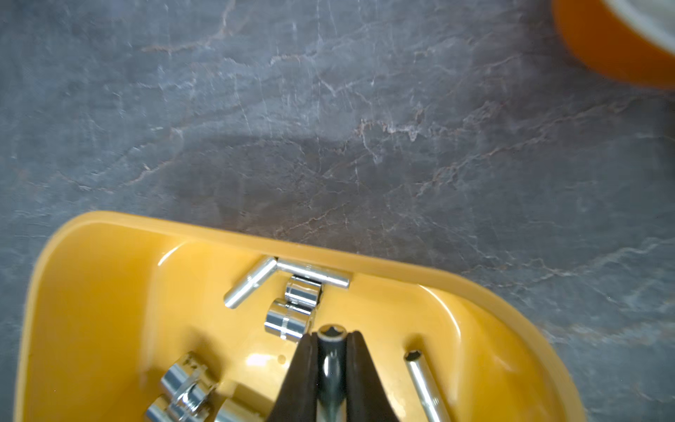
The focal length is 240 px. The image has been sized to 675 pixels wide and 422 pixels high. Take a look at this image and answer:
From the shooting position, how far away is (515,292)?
13.1 cm

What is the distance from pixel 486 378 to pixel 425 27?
0.613ft

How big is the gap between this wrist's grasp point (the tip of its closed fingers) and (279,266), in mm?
65

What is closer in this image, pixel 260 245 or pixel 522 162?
pixel 260 245

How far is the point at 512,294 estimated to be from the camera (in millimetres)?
132

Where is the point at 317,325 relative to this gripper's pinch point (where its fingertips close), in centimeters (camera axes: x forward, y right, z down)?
(5.7, -0.9, 1.9)

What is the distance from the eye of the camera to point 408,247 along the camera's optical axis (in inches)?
5.69

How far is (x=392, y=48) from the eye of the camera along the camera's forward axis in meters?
0.151

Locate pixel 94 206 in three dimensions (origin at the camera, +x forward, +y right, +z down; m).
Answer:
(0.204, -0.204, -0.003)

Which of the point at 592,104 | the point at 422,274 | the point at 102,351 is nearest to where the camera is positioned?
the point at 422,274

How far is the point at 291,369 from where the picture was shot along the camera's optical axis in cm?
7.3

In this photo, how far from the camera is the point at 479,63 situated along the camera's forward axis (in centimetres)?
13.9

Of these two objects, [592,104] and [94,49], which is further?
[94,49]

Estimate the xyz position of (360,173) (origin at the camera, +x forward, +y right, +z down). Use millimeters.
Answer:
(153, 19, -22)

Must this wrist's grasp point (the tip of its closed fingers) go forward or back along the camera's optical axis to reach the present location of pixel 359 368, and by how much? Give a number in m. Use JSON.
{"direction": "back", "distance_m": 0.023}

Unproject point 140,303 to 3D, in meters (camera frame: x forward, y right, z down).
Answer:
(0.174, -0.140, 0.064)

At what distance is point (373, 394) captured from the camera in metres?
0.063

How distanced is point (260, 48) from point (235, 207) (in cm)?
10.9

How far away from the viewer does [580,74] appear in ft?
0.418

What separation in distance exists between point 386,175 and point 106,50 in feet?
0.859

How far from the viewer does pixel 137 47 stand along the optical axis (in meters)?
0.198

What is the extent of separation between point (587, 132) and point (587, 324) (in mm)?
95

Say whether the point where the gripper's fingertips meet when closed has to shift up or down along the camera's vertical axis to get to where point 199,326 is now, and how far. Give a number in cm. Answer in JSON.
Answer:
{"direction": "down", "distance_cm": 2.8}

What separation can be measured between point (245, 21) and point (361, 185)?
0.144 meters

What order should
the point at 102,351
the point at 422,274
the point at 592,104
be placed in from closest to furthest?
the point at 422,274 < the point at 592,104 < the point at 102,351

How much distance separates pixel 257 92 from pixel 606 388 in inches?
10.26

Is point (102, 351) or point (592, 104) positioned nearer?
point (592, 104)
